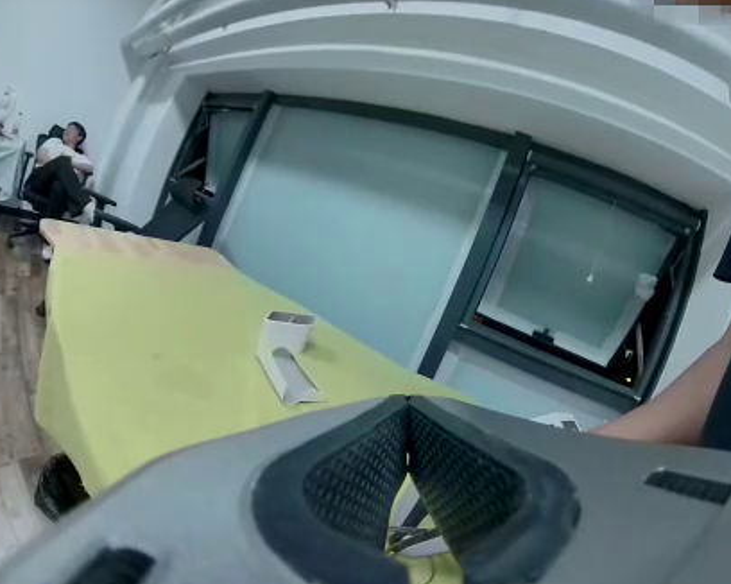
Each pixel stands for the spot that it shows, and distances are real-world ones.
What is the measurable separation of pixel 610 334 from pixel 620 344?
3.31 inches

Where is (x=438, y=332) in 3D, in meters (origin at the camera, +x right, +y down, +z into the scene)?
(0.297, 0.171, 1.093)

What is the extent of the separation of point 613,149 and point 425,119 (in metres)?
0.89

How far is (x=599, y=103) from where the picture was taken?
1.977 feet

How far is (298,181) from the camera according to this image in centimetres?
152.5

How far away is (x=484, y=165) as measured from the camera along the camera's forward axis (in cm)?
109.4

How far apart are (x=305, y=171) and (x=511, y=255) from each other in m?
1.25

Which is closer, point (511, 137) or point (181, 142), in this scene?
point (511, 137)

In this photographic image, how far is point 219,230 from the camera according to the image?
177.0 centimetres

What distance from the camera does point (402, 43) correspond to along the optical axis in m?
0.93

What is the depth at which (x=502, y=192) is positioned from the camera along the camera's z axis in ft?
3.21

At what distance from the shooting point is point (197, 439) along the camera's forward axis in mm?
329

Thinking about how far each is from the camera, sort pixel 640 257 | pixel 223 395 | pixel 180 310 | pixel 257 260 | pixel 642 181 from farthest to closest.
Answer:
pixel 257 260 > pixel 640 257 > pixel 642 181 > pixel 180 310 > pixel 223 395

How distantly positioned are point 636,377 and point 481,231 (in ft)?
3.09

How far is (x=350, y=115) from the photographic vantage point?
139.4 cm

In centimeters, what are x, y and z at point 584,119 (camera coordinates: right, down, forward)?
(77.0, -60.9, 65.5)

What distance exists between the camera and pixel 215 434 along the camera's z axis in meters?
0.35

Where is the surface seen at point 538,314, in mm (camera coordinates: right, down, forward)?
(842, 127, 1170)

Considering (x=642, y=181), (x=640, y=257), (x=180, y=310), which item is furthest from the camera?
(x=640, y=257)

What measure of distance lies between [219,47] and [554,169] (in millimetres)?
2326

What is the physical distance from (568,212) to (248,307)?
1.41 metres

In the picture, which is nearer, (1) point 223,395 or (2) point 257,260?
(1) point 223,395

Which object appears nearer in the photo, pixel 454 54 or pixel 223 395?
pixel 223 395
